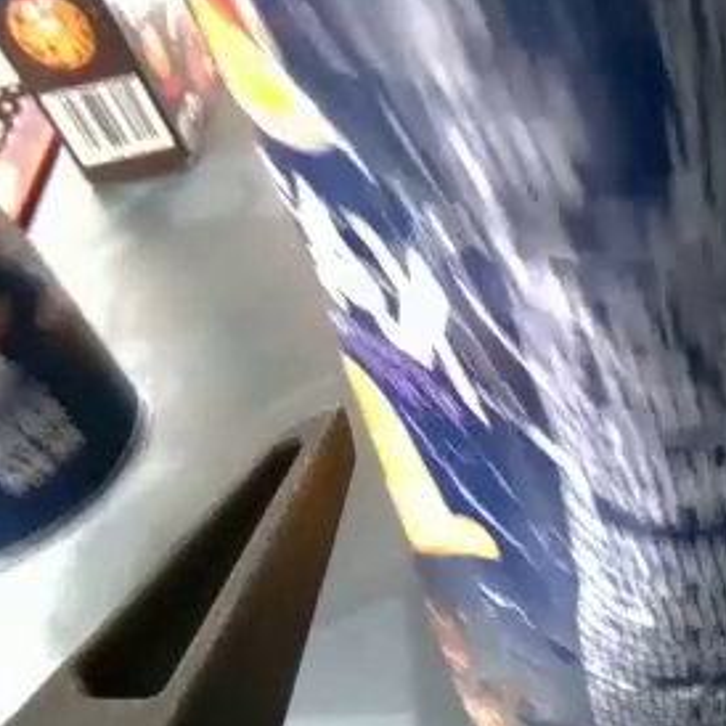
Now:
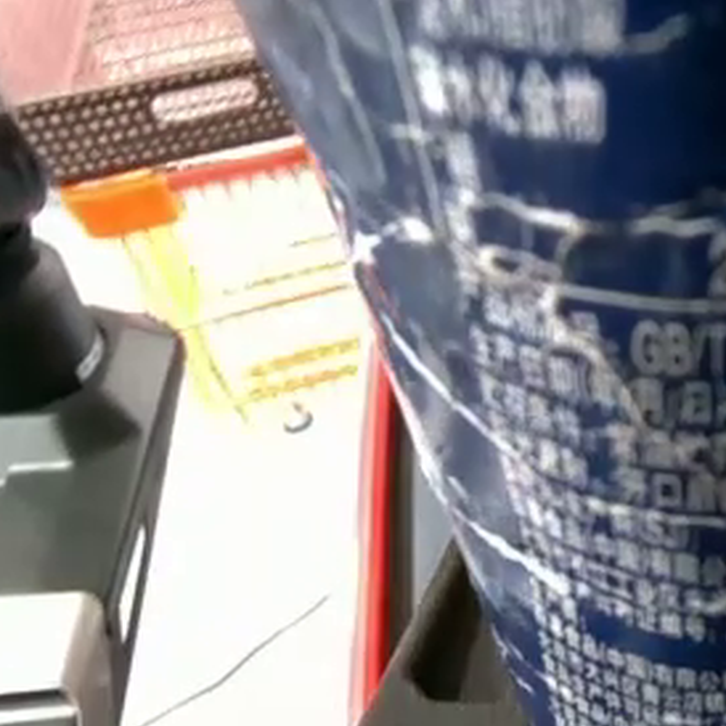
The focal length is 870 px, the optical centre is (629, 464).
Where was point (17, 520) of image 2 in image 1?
out of view
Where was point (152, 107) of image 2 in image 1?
out of view
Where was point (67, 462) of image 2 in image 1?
out of view
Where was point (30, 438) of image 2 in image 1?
out of view
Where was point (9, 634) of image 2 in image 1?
out of view
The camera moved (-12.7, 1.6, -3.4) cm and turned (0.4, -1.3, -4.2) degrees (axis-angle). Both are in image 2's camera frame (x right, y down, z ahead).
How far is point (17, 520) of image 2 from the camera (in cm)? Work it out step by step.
Same point in image 1: out of view, so can't triangulate
Depth by eye ≈ 41.9 cm
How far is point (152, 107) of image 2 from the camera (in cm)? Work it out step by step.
Same point in image 1: out of view, so can't triangulate
Depth by eye ≈ 60.5 cm
